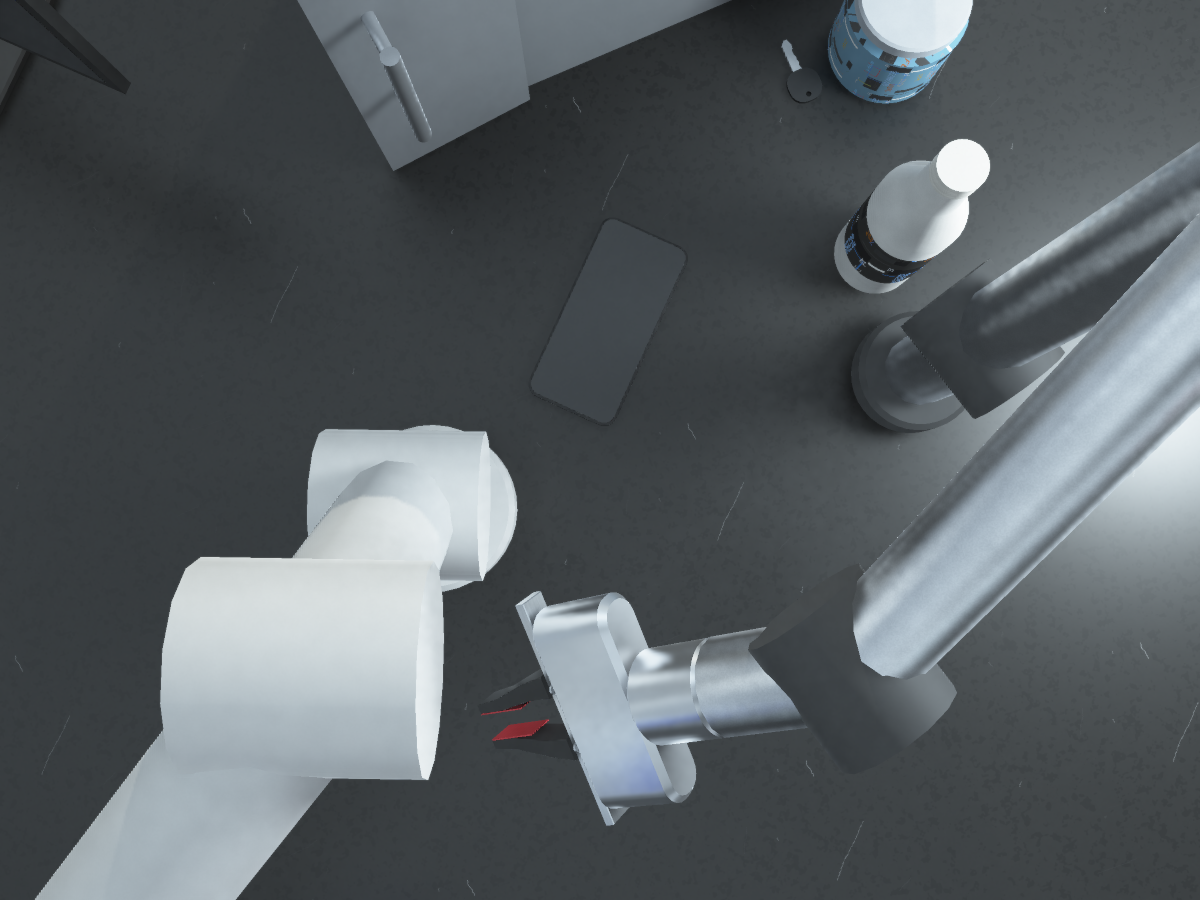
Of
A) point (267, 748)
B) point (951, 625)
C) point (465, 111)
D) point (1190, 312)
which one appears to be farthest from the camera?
point (465, 111)

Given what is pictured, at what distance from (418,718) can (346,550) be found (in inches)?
4.32

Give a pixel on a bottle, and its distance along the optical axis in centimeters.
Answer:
(910, 218), 78.9 centimeters

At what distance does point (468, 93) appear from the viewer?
2.903 ft

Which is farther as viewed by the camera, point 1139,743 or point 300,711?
point 1139,743

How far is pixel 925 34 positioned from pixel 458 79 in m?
0.31

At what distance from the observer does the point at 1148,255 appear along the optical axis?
22.26 inches

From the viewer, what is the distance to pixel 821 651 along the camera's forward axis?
563 millimetres

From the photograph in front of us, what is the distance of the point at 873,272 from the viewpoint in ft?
2.93

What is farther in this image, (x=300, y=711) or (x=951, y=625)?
(x=951, y=625)

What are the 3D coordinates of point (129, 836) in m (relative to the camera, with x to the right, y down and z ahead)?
(-0.192, 0.157, 0.525)

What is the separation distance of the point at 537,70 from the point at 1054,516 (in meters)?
0.57

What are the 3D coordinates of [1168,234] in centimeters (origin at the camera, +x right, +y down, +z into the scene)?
(24.1, -9.1, 54.6)

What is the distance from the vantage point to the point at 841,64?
93.5cm

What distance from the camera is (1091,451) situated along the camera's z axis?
49.5cm

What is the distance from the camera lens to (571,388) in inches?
37.02

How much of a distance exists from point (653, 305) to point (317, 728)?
517mm

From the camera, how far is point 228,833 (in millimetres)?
520
